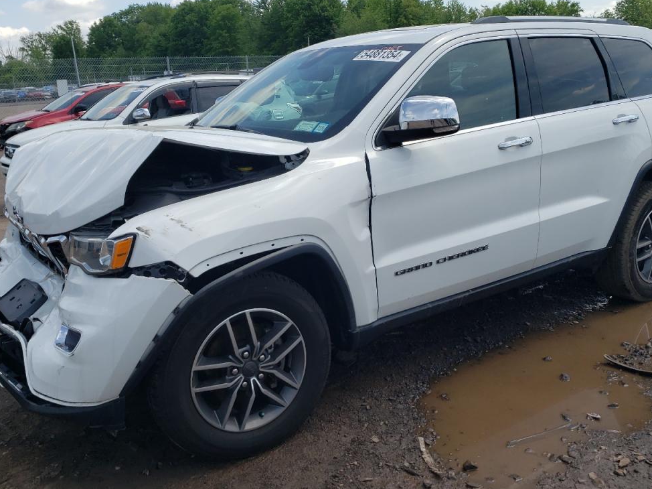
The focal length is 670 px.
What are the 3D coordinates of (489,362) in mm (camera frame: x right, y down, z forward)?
(1004, 724, 4111)

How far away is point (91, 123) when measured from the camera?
9704mm

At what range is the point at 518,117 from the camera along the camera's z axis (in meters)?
3.87

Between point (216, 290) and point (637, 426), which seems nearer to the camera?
point (216, 290)

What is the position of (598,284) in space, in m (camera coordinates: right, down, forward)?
(1.96, 0.29, 4.82)

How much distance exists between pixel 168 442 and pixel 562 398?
2.10 m

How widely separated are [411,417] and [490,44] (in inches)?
85.1

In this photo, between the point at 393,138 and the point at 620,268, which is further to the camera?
the point at 620,268

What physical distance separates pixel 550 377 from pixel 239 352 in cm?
194

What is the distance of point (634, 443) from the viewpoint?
3158 mm

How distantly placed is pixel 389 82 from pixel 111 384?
1.99 meters

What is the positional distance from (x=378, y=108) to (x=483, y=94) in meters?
0.78

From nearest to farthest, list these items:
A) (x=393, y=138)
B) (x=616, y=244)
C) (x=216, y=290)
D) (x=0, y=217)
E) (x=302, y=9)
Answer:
(x=216, y=290)
(x=393, y=138)
(x=616, y=244)
(x=0, y=217)
(x=302, y=9)

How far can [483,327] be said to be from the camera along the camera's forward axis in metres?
4.60

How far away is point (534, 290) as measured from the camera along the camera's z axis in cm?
528

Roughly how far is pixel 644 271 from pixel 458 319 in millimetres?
1369

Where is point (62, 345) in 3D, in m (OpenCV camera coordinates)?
(-1.07, 0.41, 2.73)

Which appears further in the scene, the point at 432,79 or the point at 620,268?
the point at 620,268

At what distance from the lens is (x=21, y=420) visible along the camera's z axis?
12.0ft

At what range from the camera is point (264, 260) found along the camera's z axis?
2.90 metres

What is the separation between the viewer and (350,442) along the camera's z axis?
3.29 metres

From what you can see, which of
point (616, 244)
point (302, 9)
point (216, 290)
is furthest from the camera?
point (302, 9)

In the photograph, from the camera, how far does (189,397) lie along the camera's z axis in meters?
2.85
